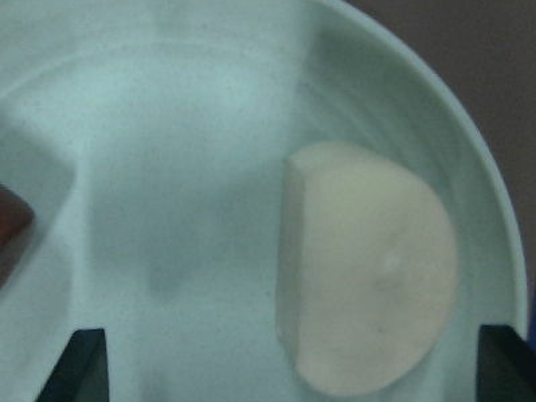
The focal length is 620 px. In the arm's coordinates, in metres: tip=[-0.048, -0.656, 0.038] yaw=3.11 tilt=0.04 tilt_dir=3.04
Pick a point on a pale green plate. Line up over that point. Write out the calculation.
Pale green plate: pixel (136, 90)
Where the gripper would land: (287, 340)
Error right in the image ≈ -0.041 m
Error up in the image ≈ 0.064 m
Image right, in the arm's axes = (cos(yaw), sin(yaw)) = (cos(3.11), sin(3.11)) = (-1.000, 0.032)
Image up, in the arm's axes = (-sin(yaw), cos(yaw)) = (-0.032, -1.000)
Move = error right * image right + error up * image up = -0.041 * (-1.000, 0.032) + 0.064 * (-0.032, -1.000) = (0.039, -0.065) m
Goal = tip + move = (-0.048, -0.656) + (0.039, -0.065) = (-0.009, -0.721) m
Length of the move = sqrt(0.039^2 + (-0.065)^2) = 0.076 m
Lined up already (within 0.02 m)? 0.076 >= 0.02, so no
